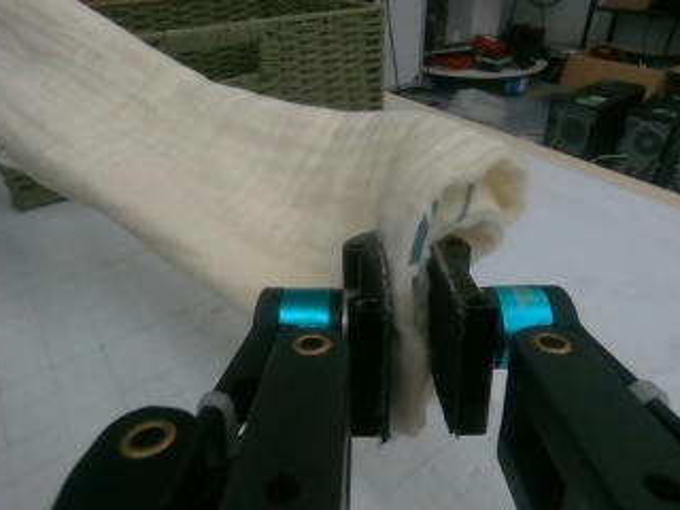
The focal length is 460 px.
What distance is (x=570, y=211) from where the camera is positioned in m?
0.361

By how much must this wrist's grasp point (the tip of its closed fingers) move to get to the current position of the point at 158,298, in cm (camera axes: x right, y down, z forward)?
(-12.4, 2.1, 17.6)

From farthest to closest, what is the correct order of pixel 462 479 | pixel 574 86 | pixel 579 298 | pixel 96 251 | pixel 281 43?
pixel 574 86 → pixel 281 43 → pixel 96 251 → pixel 579 298 → pixel 462 479

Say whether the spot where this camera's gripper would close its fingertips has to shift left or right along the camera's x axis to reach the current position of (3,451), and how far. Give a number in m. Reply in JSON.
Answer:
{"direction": "left", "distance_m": 0.160}

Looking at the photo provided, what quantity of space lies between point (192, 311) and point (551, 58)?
10.785 ft

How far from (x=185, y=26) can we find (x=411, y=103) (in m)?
0.321

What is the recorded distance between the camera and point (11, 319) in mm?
276

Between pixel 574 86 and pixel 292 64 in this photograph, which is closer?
pixel 292 64

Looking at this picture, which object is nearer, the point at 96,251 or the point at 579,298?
the point at 579,298

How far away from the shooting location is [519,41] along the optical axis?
9.746 ft

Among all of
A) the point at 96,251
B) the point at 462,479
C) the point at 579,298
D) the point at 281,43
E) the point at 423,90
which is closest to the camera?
the point at 462,479

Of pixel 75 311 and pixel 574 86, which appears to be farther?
pixel 574 86

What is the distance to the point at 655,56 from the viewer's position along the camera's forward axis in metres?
2.282

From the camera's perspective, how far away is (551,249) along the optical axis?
1.045 feet

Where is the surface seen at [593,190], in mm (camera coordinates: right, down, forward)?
(218, -56, 388)

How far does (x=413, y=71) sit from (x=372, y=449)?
8.473ft

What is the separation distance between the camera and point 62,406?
0.224m

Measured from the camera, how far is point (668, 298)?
10.78 inches

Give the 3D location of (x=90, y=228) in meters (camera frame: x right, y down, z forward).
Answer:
(-0.192, -0.020, 0.359)

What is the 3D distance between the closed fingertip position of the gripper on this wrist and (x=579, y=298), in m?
0.212

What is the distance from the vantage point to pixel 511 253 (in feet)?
1.039

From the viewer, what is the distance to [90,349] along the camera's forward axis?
0.254 meters

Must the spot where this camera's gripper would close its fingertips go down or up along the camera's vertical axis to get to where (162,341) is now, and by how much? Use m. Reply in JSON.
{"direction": "down", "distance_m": 0.041}

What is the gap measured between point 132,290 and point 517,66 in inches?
117.63

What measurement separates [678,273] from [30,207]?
0.486 m

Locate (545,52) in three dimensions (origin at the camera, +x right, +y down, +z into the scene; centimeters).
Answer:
(135.1, -133.8, 298.3)

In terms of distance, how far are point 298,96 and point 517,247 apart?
0.277 m
